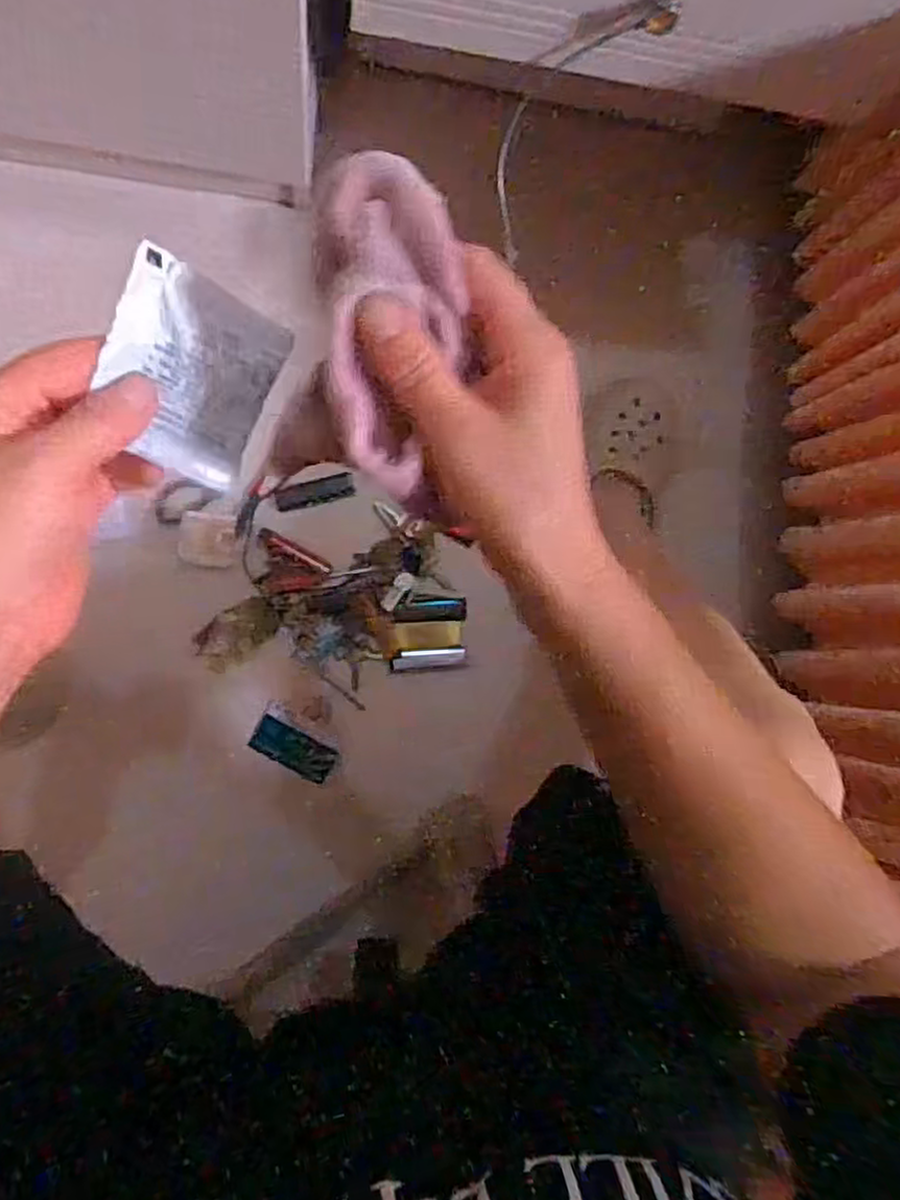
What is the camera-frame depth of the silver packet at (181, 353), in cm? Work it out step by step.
Opposite edges: (222, 287), (146, 461)
True size across the line of sight: about 7.5 cm
Size in the image = sqrt((222 - 146)^2 + (461 - 287)^2) = 190 px
Focal length: about 760 px
Depth = focal length * true size / size in the image = 760 * 7.5 / 190 = 30.0 cm
